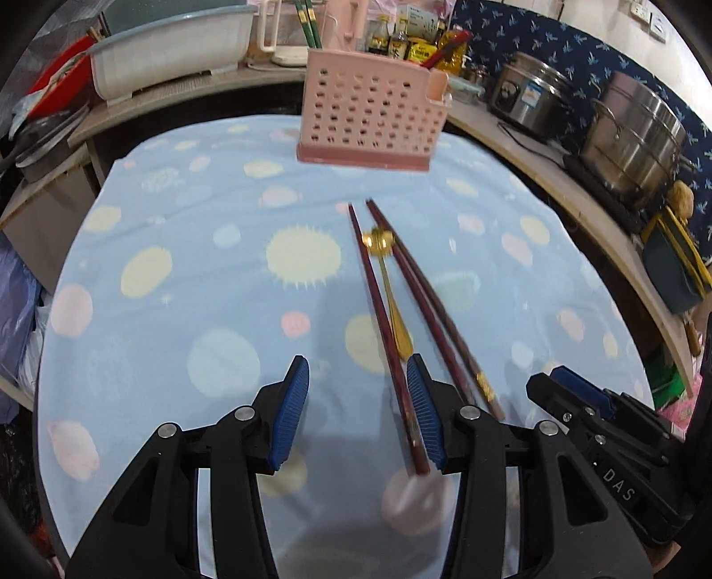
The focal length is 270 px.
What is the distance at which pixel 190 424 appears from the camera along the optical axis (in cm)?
12.3

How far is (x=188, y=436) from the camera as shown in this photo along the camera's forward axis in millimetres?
67

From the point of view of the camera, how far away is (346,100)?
252 mm

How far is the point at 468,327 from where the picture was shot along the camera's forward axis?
0.657 ft

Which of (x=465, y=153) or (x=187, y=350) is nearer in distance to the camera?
(x=187, y=350)

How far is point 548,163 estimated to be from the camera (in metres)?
0.493

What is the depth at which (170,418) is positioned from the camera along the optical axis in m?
0.121

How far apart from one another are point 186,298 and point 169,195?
0.487 ft

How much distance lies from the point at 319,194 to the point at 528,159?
476 mm

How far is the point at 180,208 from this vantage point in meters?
0.224

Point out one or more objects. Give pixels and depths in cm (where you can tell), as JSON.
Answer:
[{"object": "gold spoon", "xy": [387, 276], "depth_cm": 21.8}, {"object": "pink perforated utensil basket", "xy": [369, 116], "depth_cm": 27.1}, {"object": "single chopstick", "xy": [378, 311], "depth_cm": 19.4}, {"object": "white tub", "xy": [173, 53]}, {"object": "blue spotted cloth", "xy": [178, 249], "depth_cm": 19.5}]

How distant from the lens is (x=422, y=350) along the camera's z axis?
0.182 m

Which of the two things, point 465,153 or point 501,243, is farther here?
point 465,153

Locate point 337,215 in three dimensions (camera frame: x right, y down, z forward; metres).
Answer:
(-0.018, -0.070, 0.252)

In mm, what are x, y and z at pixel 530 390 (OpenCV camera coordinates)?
(107, 63, 136)

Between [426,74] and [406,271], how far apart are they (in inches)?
9.09

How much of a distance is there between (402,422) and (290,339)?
87 mm
